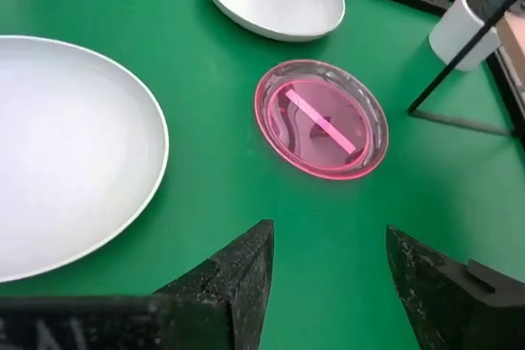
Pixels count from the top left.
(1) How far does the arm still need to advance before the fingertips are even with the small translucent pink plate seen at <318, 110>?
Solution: I'd say 26.1 centimetres.
